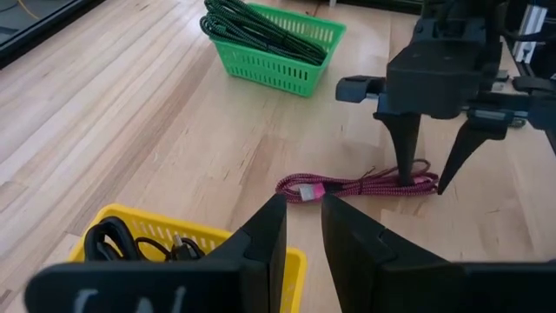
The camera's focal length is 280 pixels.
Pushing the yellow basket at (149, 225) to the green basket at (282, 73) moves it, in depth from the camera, farther
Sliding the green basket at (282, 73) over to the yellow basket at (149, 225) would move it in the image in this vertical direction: down.
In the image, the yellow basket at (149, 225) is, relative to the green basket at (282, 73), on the left.
